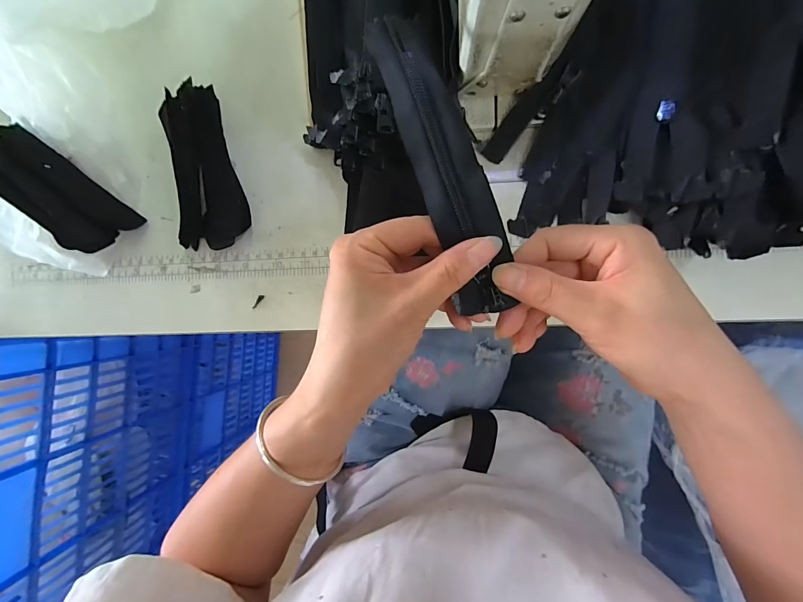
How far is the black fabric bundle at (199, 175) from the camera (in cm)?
30.0
